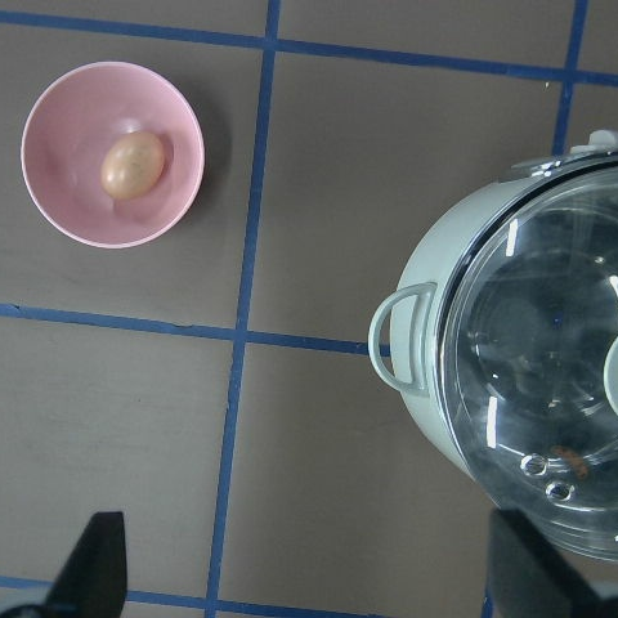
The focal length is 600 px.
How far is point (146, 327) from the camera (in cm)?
49.8
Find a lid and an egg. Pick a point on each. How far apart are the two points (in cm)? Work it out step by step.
Lid: at (563, 361), depth ≈ 44.5 cm
Egg: at (131, 165), depth ≈ 45.8 cm
Offset in the image plane ≈ 35.8 cm
Depth offset = 45.8 - 44.5 = 1.3 cm
Total distance = √(offset in the image plane² + depth offset²) = √(35.8² + 1.3²) = 35.8 cm
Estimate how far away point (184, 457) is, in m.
0.506
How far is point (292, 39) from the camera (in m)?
0.478
